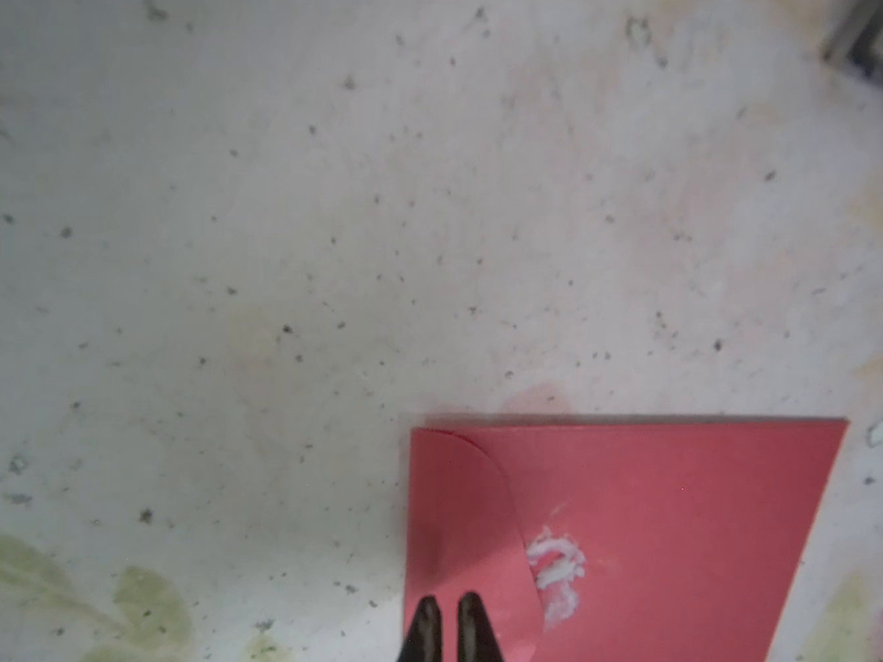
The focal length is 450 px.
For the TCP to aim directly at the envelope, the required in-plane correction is 4.4 centimeters right and 0.1 centimeters up.
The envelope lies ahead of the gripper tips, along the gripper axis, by 2.1 centimeters.
